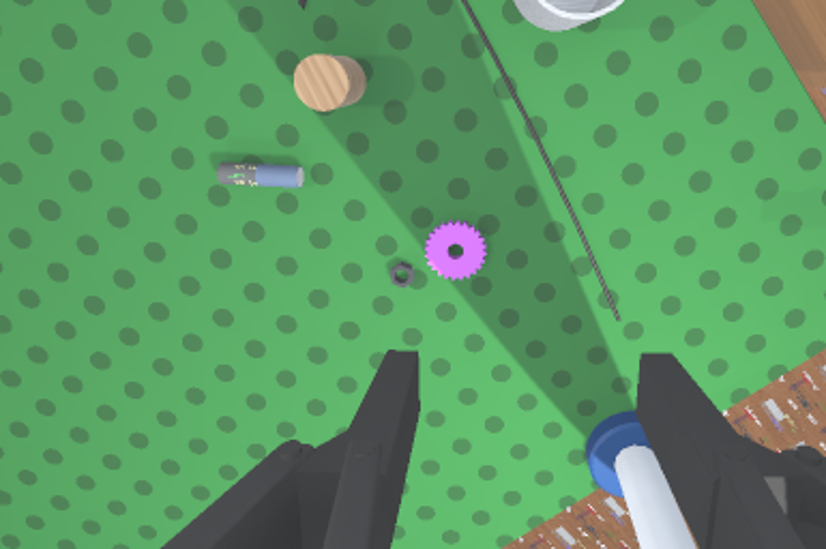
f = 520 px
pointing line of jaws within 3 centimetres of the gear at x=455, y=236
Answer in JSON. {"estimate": false}
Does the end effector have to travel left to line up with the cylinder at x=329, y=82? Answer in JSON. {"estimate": true}
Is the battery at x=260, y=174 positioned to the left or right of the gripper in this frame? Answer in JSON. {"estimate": "left"}
